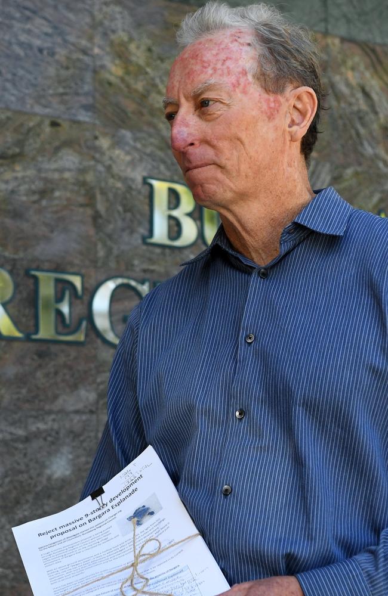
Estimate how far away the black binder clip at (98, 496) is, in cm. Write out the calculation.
Edges: (100, 486), (100, 508)
Real span ≈ 2.6 cm
Apparent span = 508 - 486 = 22 px
Focal length ≈ 2040 px
Depth = focal length × real span / apparent span = 2040 × 2.6 / 22 = 241.1 cm
